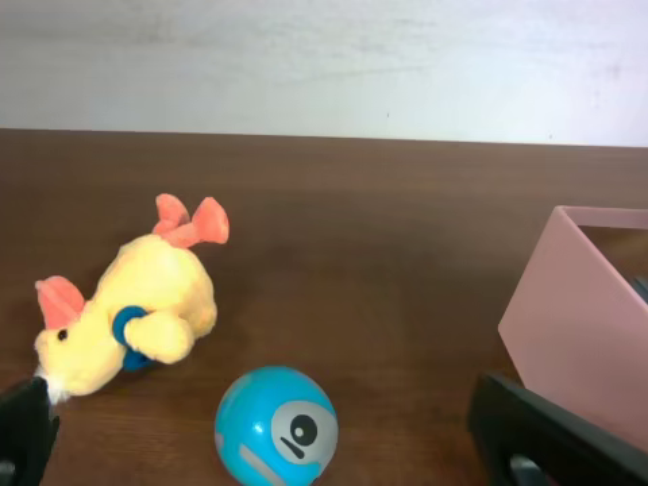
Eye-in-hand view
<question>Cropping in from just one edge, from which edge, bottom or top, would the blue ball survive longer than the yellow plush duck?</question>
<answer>top</answer>
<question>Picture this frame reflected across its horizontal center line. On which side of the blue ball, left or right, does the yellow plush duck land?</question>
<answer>left</answer>
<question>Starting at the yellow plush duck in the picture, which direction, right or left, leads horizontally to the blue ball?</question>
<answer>right</answer>
